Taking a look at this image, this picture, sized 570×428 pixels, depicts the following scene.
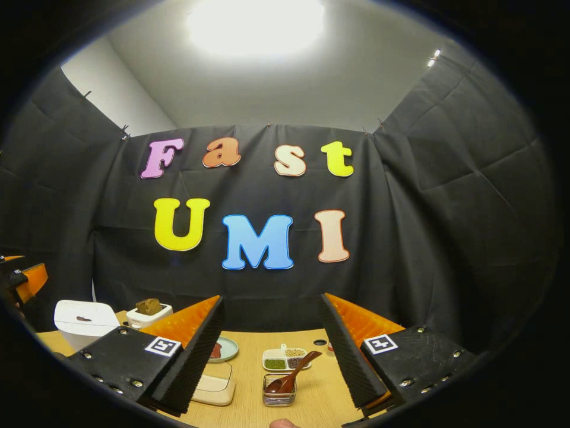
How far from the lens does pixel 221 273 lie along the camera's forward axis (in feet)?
2.825

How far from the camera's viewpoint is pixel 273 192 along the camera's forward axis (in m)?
1.023

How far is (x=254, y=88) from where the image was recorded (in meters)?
2.172

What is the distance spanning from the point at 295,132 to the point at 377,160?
0.593 m

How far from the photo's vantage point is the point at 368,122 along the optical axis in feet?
7.934

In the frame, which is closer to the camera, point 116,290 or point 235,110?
point 116,290

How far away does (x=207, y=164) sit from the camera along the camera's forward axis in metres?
1.029

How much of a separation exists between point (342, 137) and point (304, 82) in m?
1.550

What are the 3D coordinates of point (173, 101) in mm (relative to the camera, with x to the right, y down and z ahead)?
(-1941, -2337, 2403)

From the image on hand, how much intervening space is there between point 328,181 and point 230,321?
102.0 centimetres

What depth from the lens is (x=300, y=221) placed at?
3.233 feet

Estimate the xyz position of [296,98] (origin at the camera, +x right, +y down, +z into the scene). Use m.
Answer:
(0.205, -1.884, 2.282)

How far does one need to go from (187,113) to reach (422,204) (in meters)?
3.739

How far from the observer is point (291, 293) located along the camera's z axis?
864 mm

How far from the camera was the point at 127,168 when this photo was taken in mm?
977

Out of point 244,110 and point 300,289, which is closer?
point 300,289

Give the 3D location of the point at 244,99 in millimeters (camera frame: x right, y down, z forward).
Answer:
(-575, -2012, 2395)

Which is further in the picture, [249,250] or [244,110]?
[244,110]

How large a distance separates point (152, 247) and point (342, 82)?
2.793 m

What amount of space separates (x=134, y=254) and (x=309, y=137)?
1.379 meters

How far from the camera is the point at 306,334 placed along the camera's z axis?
2.281ft
